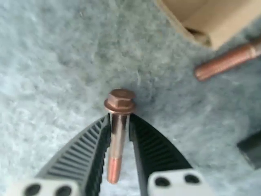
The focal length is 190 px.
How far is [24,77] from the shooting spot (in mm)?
135

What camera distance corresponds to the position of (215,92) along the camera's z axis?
13.4 centimetres

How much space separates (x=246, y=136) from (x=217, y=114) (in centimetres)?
3.3

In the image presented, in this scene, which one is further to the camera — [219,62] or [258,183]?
[258,183]

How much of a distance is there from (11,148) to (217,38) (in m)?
0.18

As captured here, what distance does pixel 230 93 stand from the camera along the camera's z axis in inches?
5.26

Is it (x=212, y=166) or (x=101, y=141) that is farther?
(x=212, y=166)

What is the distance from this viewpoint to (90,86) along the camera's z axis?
5.34 inches

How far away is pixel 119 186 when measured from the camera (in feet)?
0.56

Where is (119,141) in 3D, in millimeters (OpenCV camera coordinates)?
(-5, 32, 132)

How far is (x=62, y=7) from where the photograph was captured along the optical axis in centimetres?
11.5

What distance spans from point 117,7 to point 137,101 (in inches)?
2.55

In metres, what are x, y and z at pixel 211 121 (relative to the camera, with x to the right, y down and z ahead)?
(0.065, 0.019, 0.143)

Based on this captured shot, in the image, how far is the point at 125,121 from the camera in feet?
0.42

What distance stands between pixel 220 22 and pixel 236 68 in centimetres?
5.3

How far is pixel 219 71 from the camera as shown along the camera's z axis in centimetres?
12.2

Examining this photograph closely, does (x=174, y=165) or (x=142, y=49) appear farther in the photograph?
(x=142, y=49)

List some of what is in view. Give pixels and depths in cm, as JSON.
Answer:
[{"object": "bolt", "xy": [120, 102], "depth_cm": 11.7}]
